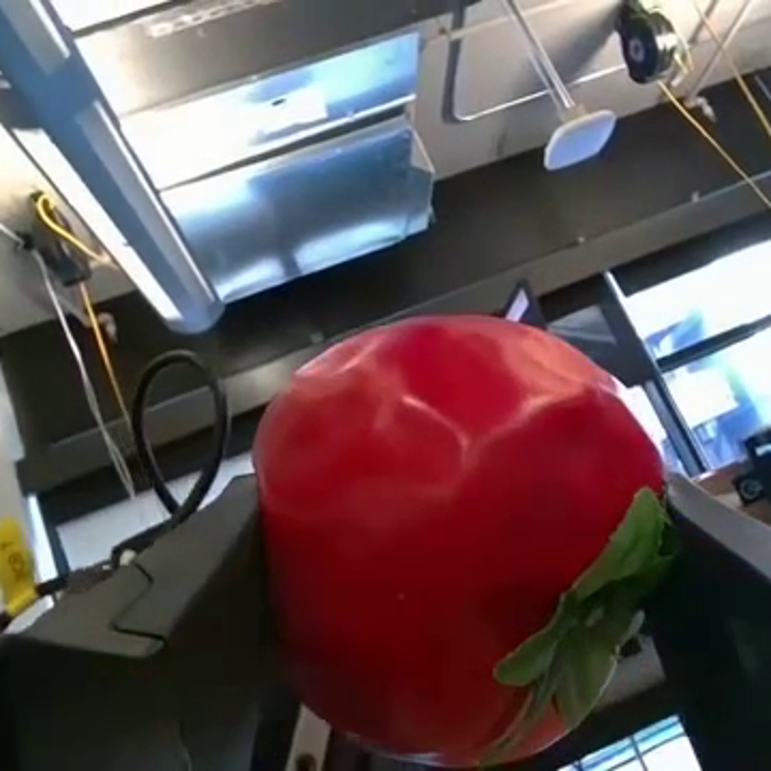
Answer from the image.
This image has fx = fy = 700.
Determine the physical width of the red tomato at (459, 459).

Somewhere near 4.8 cm.

